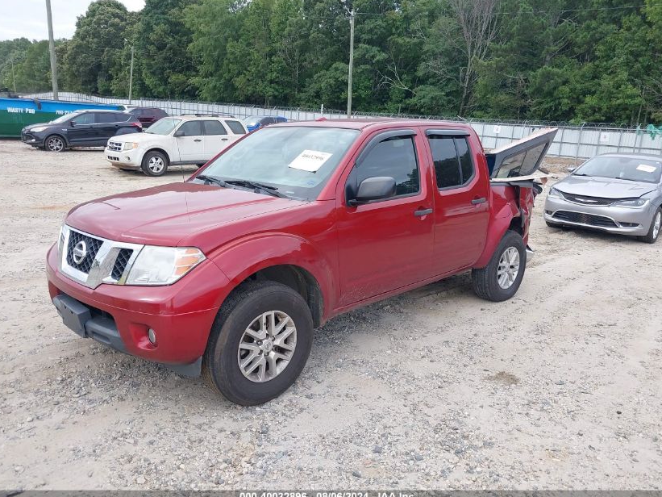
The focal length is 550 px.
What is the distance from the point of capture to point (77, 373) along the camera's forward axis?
4.03 meters

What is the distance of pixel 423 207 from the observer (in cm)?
467

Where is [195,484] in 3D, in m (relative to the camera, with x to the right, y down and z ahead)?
(-0.73, 1.27, 2.94)

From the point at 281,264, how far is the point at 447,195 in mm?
1970

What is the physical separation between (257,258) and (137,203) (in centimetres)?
108

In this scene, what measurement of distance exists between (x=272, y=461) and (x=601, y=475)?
1895 mm

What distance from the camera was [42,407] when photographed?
3.59 metres

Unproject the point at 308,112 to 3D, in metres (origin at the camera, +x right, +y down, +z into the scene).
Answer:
(-2.23, -13.41, 54.08)

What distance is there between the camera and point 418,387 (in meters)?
4.10

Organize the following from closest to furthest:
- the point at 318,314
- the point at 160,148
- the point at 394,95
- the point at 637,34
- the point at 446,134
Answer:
1. the point at 318,314
2. the point at 446,134
3. the point at 160,148
4. the point at 637,34
5. the point at 394,95

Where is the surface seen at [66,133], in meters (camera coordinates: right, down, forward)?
(-9.99, -4.34, 20.72)

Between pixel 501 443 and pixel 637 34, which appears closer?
pixel 501 443

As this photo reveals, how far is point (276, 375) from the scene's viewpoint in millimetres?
3725

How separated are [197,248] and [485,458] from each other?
6.97ft

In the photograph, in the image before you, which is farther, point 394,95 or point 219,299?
point 394,95

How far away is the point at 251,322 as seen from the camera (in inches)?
136

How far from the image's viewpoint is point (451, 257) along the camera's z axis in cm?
517

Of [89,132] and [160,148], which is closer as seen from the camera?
[160,148]

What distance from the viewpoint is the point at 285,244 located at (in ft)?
11.9

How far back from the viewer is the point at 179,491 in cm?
288

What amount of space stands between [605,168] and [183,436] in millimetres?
10245

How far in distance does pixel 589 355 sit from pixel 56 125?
2108cm

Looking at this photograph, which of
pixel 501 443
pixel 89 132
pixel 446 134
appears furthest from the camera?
pixel 89 132
